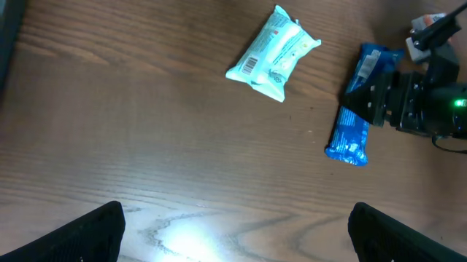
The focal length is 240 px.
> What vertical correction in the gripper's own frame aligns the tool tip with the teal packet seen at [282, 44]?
3.9cm up
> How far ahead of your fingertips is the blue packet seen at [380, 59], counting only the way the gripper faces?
approx. 29.2cm
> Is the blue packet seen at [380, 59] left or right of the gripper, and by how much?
21.6cm right
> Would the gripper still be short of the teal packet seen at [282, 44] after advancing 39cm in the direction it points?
no
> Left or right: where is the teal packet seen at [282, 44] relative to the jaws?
right
